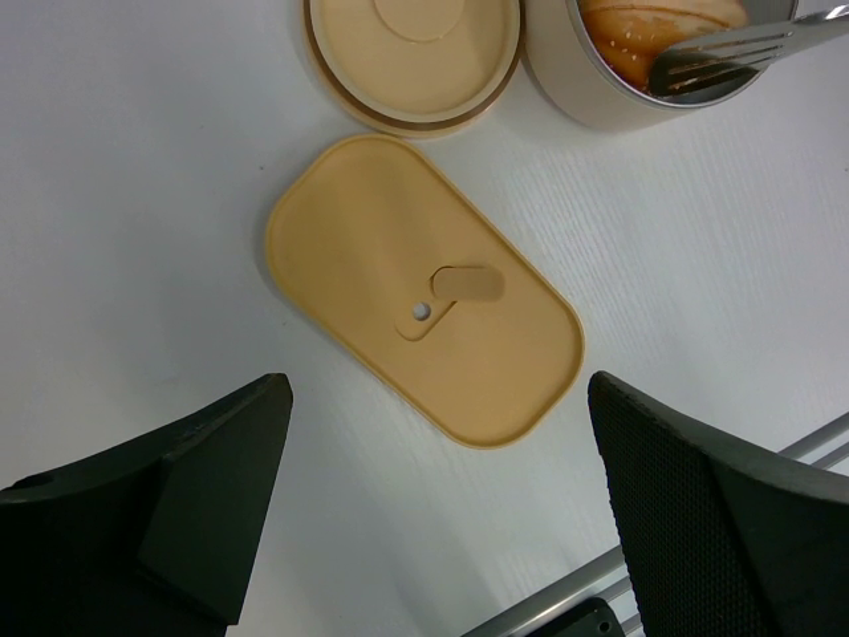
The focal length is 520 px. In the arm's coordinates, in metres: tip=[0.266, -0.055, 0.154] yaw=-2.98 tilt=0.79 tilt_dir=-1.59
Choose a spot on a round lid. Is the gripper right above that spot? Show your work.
Round lid: at (417, 67)
Spot straight below the gripper: (393, 331)
Offset right in the picture ≈ 0.014 m
Offset up in the picture ≈ 0.137 m
Picture right, in the arm's axes = (cos(yaw), sin(yaw)) = (cos(-2.98), sin(-2.98)) = (-0.987, -0.161)
Picture up, in the arm's axes = (-sin(yaw), cos(yaw)) = (0.161, -0.987)
Move = offset right × picture right + offset up × picture up = 0.014 × (-0.987, -0.161) + 0.137 × (0.161, -0.987) = (0.008, -0.137) m
Goal = tip + move = (0.266, -0.055) + (0.008, -0.137) = (0.274, -0.192) m
Length of the move = √(0.008² + (-0.137)²) = 0.137 m
Lined up (within 0.02 m)? 0.137 ≥ 0.02, so no
